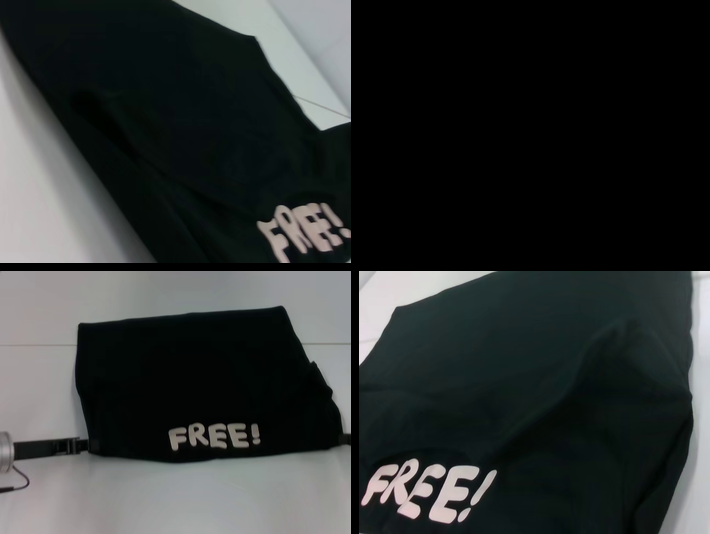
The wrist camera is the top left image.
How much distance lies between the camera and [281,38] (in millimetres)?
839

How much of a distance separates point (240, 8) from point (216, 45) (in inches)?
11.64

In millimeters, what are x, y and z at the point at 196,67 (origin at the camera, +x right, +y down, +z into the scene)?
(32, -84, 425)

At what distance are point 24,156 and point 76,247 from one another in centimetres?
6.4

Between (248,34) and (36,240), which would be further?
(248,34)

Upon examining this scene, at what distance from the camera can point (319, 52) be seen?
0.920 meters

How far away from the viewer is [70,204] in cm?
21.2

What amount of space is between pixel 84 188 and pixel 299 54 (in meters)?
0.780

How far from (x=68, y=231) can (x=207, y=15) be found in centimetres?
48.1

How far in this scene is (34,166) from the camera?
8.20 inches

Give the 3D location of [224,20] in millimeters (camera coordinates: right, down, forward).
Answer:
(97, -210, 626)

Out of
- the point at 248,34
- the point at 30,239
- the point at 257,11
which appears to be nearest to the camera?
the point at 30,239

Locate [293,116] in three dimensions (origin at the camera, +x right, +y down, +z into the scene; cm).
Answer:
(19.4, -2.6, 53.4)

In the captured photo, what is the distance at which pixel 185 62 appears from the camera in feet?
1.358

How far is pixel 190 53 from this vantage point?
43.4 cm

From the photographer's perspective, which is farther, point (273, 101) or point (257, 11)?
point (257, 11)

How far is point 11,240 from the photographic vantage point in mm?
177

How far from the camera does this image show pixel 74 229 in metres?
0.204

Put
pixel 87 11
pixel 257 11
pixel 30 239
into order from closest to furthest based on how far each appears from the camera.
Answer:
pixel 30 239, pixel 87 11, pixel 257 11

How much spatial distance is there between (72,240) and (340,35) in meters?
0.905

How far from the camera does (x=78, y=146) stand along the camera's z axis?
24.9cm

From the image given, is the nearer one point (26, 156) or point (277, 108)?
point (26, 156)
